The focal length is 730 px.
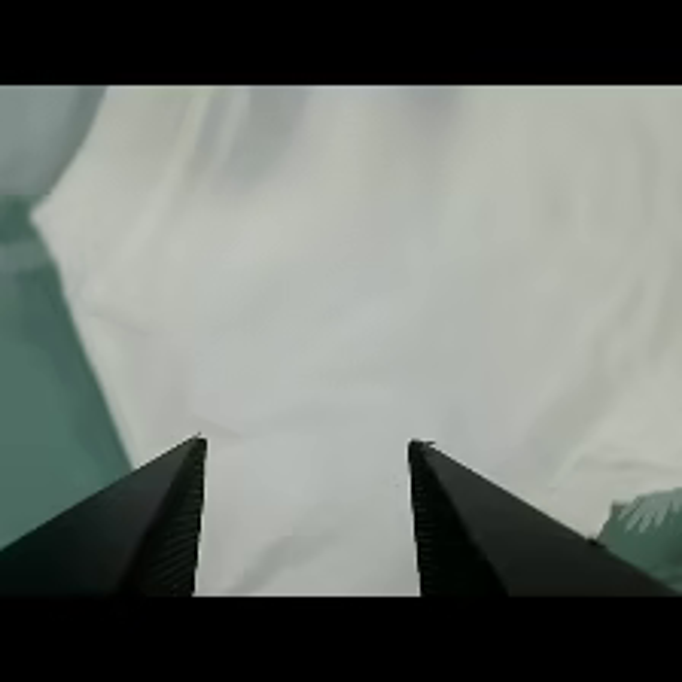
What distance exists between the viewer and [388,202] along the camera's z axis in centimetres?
27.9

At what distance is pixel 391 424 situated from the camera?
325 mm

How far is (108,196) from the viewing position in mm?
222

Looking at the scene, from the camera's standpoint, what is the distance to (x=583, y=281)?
1.183 ft

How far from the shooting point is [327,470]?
314 mm

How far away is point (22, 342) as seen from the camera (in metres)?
0.223

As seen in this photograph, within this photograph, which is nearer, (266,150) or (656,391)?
(266,150)

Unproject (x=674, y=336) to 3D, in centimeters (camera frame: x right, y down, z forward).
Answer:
(20.8, -1.0, 42.8)

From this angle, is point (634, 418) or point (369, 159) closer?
point (369, 159)

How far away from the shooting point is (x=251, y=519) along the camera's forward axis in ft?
0.985

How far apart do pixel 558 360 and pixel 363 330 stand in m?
0.132

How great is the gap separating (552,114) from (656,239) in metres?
0.113

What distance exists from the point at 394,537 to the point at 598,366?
0.147 meters

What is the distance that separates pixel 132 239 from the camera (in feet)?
0.756

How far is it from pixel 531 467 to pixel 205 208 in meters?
0.246

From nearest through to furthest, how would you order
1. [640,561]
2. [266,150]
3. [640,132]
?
[266,150] → [640,132] → [640,561]

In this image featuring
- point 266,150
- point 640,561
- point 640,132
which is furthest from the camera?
point 640,561

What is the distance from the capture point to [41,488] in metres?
0.244

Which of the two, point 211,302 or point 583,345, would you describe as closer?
point 211,302

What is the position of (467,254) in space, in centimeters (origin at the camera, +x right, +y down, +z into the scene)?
(6.3, -4.2, 31.1)

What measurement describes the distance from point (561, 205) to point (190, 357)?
0.186m

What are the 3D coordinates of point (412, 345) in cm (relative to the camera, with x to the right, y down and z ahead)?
(4.0, -0.3, 31.3)
